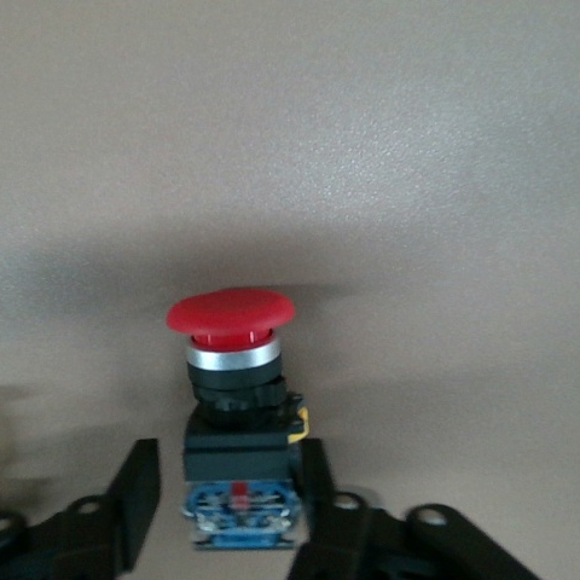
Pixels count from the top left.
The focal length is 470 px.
How long is the red button at column 236, row 319 at its longest point?
(1) 2.6 centimetres
(2) 3.9 centimetres
(3) 8.9 centimetres
(4) 5.9 centimetres
2
